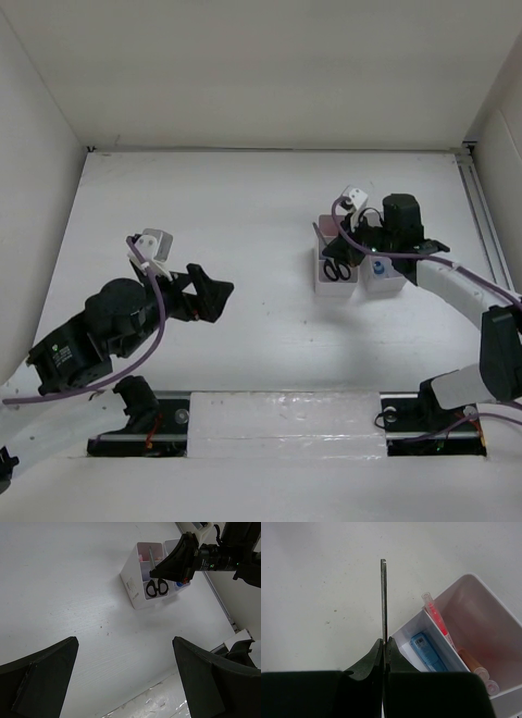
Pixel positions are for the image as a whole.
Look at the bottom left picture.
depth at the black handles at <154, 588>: 45.3cm
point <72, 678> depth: 36.9cm
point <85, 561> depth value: 49.4cm
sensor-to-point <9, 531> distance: 42.4cm
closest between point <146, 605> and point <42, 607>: Point <42, 607>
